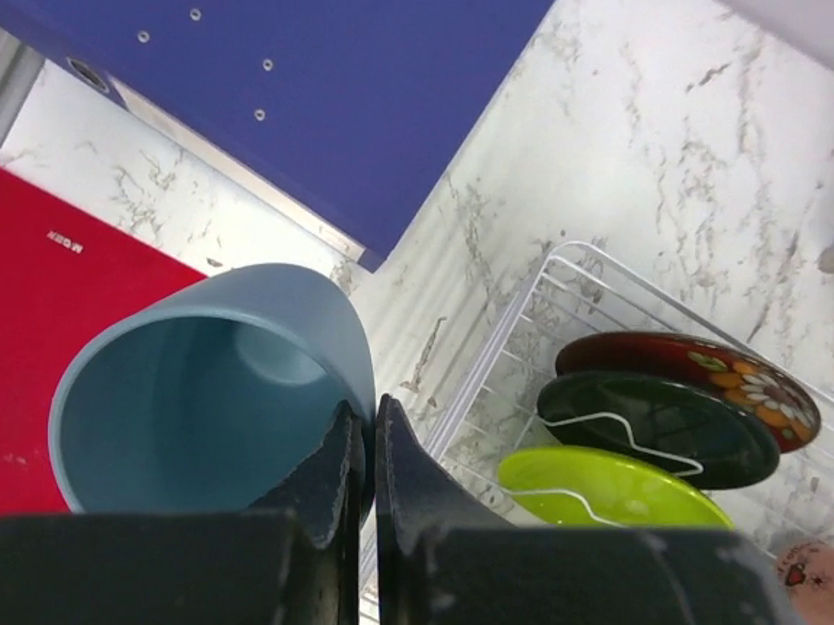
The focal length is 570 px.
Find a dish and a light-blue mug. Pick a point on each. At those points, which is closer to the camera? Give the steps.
Dish: pixel (625, 490), depth ≈ 35.3 cm
Light-blue mug: pixel (190, 406), depth ≈ 19.0 cm
Comparison: 19.0 < 35.3
Closer to the camera: light-blue mug
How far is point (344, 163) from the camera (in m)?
0.359
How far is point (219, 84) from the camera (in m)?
0.349
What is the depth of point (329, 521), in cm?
7.2
